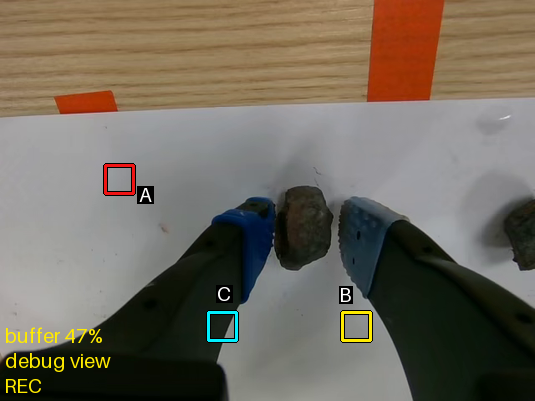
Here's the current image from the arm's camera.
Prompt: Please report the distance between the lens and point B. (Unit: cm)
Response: about 14.7 cm

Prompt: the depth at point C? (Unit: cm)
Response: about 10.3 cm

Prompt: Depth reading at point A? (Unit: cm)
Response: about 12.0 cm

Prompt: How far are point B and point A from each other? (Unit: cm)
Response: about 11.7 cm

